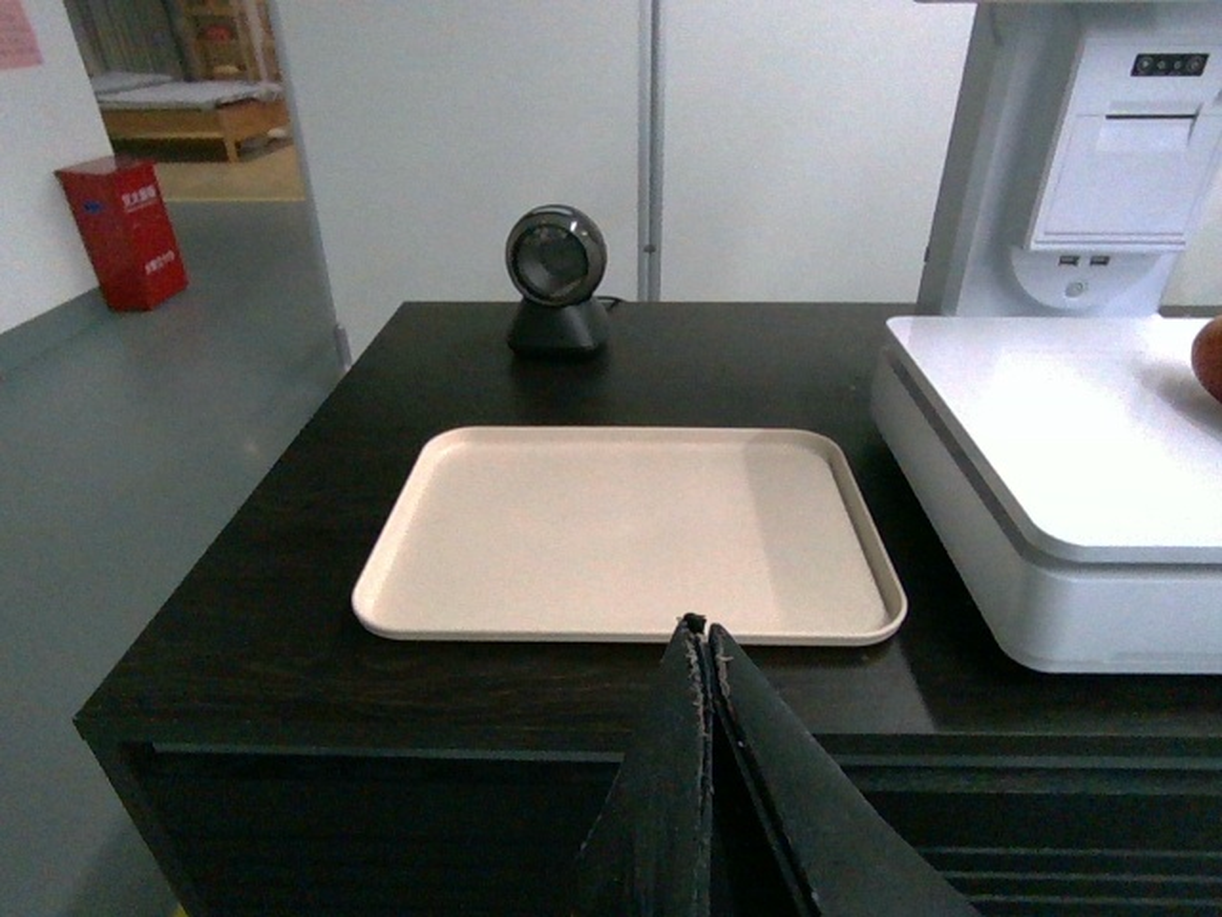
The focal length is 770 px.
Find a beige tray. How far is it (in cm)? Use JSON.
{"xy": [527, 533], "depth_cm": 49.2}
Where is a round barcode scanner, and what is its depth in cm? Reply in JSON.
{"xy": [554, 247], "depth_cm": 68.8}
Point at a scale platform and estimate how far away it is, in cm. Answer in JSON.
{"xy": [1089, 593], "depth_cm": 34.4}
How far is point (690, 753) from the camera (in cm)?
7.5
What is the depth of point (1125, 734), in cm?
35.4
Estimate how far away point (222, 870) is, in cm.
41.6
